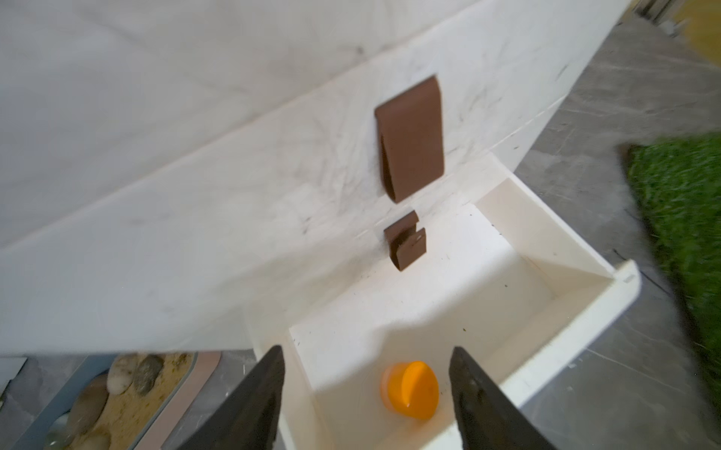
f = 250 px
- measured depth of point (536,353) (centimeters): 16.3
- range to point (571,275) (centimeters): 21.0
- point (395,375) observed depth (centimeters): 18.8
